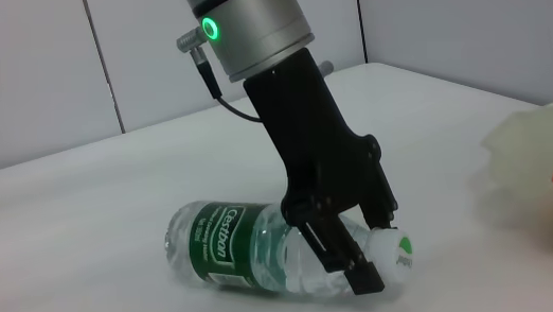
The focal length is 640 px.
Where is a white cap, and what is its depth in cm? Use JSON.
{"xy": [390, 249], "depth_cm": 39.3}
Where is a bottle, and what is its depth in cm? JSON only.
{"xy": [226, 244], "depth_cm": 42.8}
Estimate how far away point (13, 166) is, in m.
0.859
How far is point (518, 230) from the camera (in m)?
0.472
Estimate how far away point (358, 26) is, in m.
1.014
